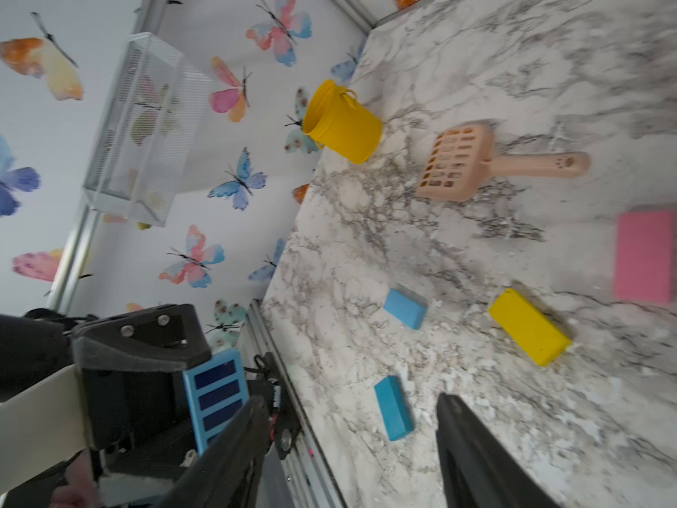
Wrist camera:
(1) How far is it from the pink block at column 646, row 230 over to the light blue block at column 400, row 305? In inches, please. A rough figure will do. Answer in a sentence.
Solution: In the real scene, the pink block at column 646, row 230 and the light blue block at column 400, row 305 are separated by 9 in, point to point.
